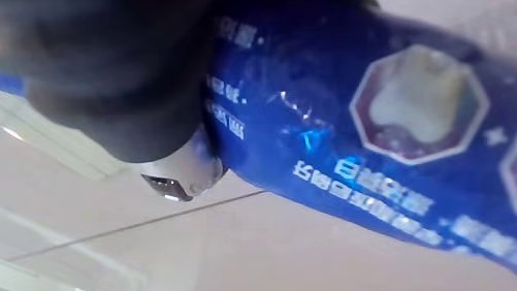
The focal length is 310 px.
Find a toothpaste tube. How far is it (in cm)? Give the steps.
Position in the image: (378, 120)
Edges: (357, 223), (432, 27)
Size in the image = √((432 - 357)² + (223 - 27)²) = 210 px
Actual size ≈ 5.2 cm
Depth = focal length · actual size / size in the image = 310 · 5.2 / 210 = 7.7 cm
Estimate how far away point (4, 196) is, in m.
0.691
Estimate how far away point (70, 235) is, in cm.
75.9
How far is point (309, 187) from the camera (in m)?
0.084
